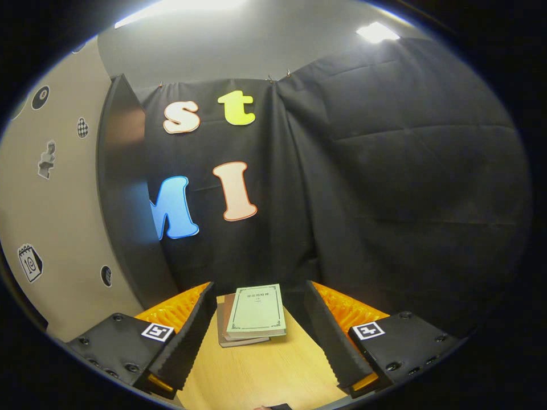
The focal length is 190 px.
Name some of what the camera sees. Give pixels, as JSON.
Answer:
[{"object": "wooden bench", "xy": [264, 376]}]

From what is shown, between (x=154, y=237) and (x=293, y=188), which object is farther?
(x=293, y=188)

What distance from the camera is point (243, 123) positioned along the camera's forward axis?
2.735ft

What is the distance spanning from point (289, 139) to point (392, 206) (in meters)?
0.583

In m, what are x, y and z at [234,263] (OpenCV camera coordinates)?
(-0.183, 0.315, 0.811)

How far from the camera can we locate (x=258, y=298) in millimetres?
512

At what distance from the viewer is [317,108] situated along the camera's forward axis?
2.355 ft

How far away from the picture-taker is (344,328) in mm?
74

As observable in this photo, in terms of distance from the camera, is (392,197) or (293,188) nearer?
(392,197)

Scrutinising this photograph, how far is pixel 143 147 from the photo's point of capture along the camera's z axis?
49.6 cm

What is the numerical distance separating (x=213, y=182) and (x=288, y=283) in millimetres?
686

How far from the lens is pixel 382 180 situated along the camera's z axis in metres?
0.578

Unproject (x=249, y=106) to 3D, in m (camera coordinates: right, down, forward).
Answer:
(-0.118, -0.613, 0.854)

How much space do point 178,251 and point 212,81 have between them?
108.3cm

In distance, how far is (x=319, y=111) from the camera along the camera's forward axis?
0.713 metres

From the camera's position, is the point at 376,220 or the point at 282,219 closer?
the point at 376,220

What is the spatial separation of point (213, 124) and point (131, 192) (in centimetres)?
59.2

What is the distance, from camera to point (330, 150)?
73.2 cm
